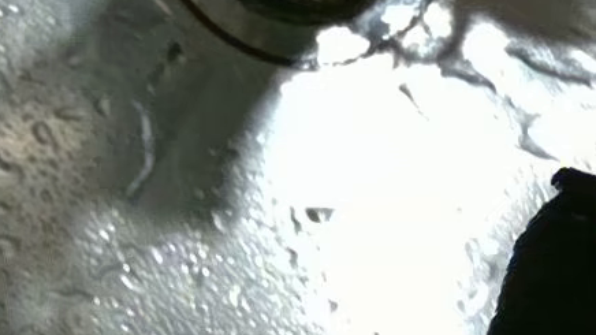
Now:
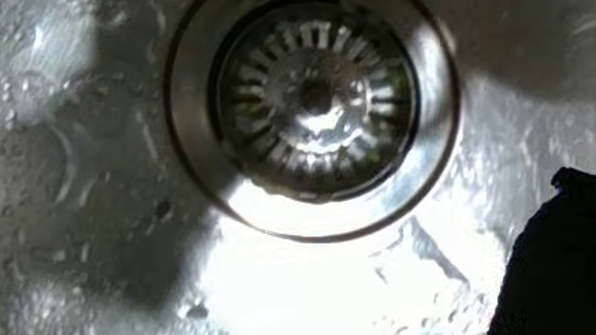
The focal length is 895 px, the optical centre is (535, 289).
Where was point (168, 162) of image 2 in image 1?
[168, 0]
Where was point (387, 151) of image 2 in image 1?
out of view
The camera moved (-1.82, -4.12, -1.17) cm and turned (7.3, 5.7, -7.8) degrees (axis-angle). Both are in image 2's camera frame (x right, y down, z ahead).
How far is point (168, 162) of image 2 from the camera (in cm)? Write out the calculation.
Same point in image 1: (168, 0)
Lens distortion: small
With the camera's turn undone = (168, 0) rotated by (-7.3, -5.7, 7.8) degrees = (111, 59)
Disparity in y = 59 - 162 = -103 px
Pixels from centre = 59 - 289 = -230 px
Depth = (focal length * move down - pixels from centre * move ahead) / disparity = (895 * (-4.12) - (-230) * (-1.17)) / (-103) = (-3687.4 - 269.1) / (-103) = -3956.5 / (-103) = 38.4 cm
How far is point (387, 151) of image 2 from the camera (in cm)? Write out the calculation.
Same point in image 1: out of view, so can't triangulate
Depth by eye ~ 39.6 cm
